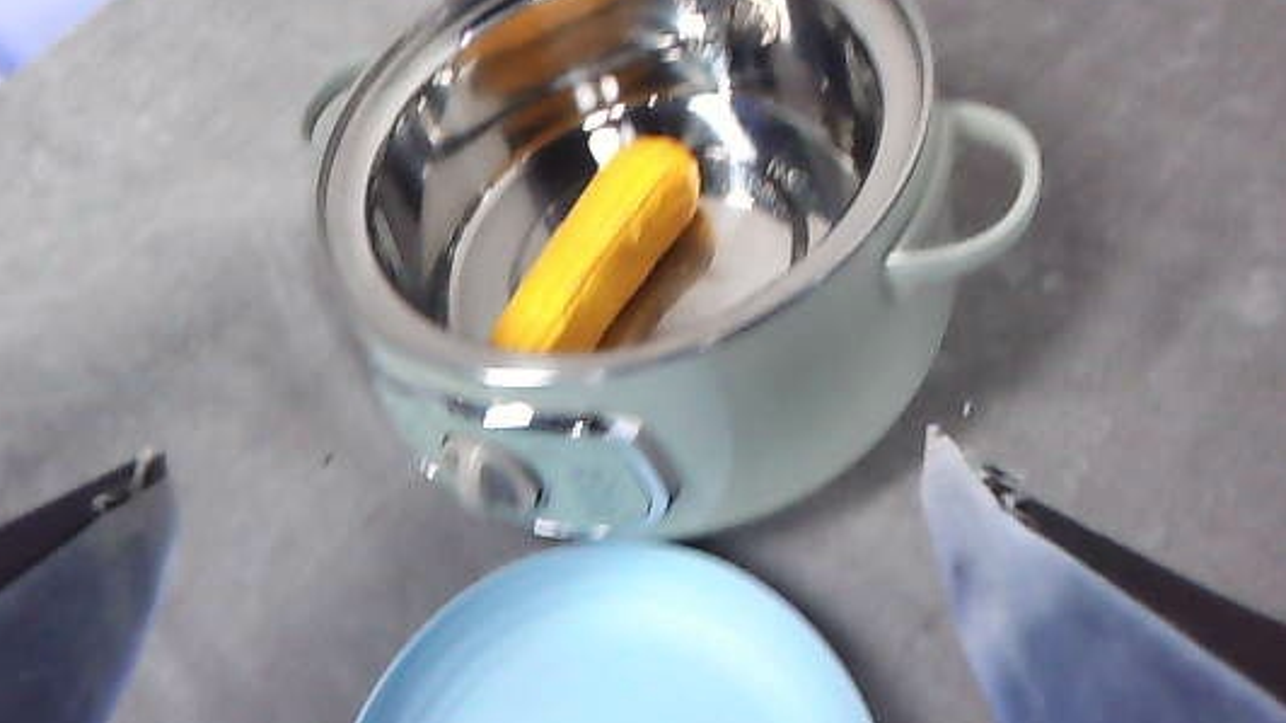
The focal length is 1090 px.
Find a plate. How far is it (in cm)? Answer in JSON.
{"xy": [615, 712], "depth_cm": 40.2}
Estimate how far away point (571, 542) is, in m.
0.454
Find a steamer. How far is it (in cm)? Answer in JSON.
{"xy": [736, 373], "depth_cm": 34.8}
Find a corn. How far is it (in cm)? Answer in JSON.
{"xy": [603, 247], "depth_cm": 44.2}
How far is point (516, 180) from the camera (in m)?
0.512
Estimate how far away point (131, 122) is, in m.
0.743
